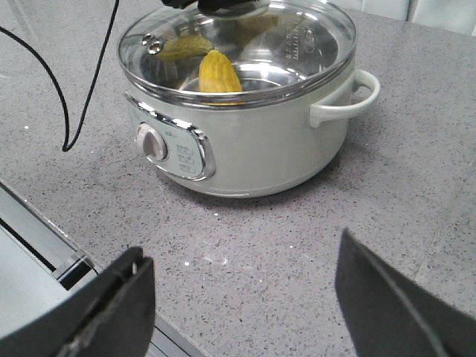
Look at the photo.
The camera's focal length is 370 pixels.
Operator: Would taping a card over the left half of the image leave the pot handle at (321, 113) mostly uncovered?
Robot: yes
Operator: To guard the pot handle at (321, 113) against a sideways collision with the corn at (217, 77), on which side of the pot handle at (321, 113) should a bumper go, left or right?
Robot: left
